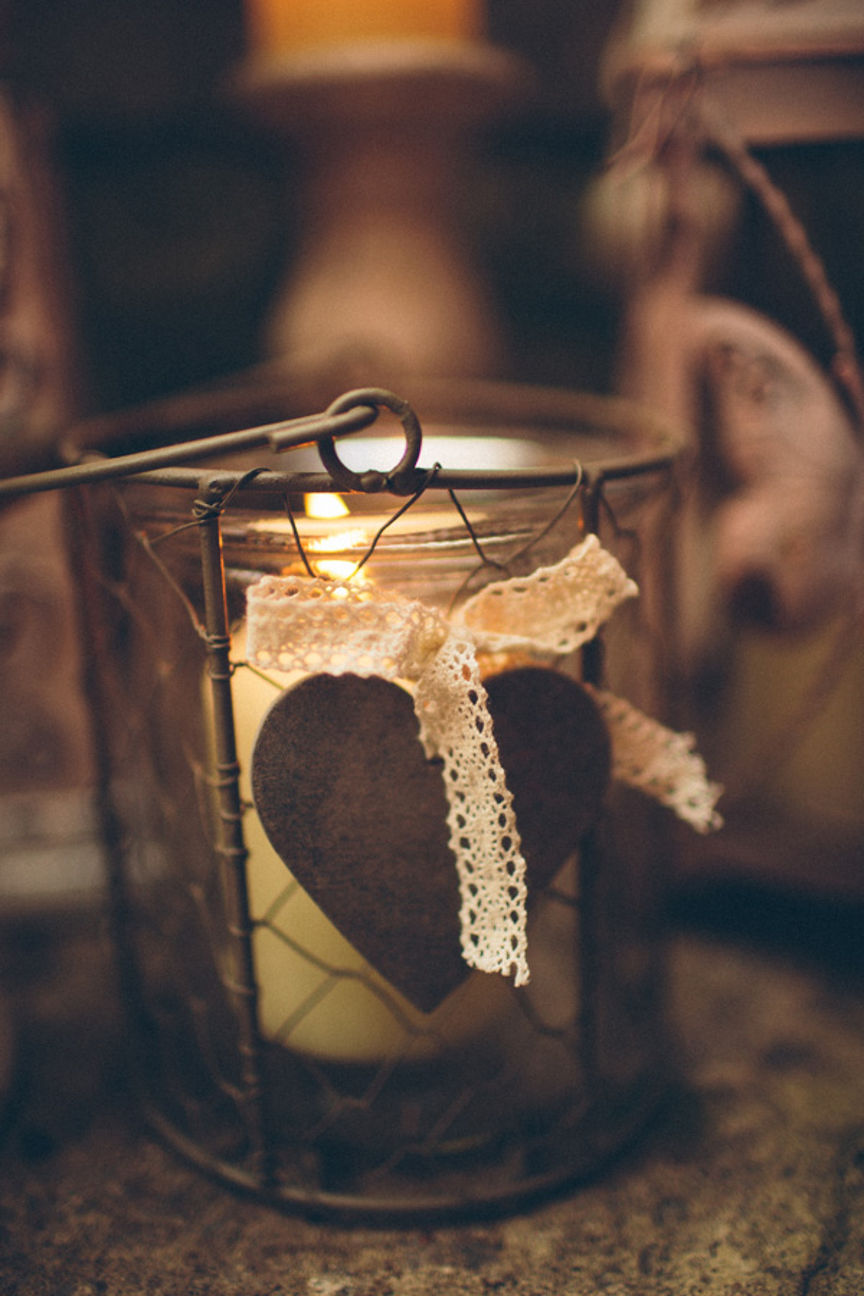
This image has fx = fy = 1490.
In the actual world, the lace ribbon at (462, 709) is how far from the metal ring loop at (372, 475) (inches)? Answer in a sentence. It's about 1.6 inches.
The metal ring loop at (372, 475) width (inches)? Tell me briefly. Approximately 0.6 inches.
The lit candle at (310, 932) — real length (inches)? Answer in a sentence. It's about 4.0 inches long.
Judging by the image, how wide do you think the heart shaped ornament at (399, 808) is (inches)? Tell me briefly. Close to 2.3 inches.
Which object, the metal ring loop at (372, 475) or the lit candle at (310, 932), has more distance to the camera? Answer in a sentence. I'd go with the lit candle.
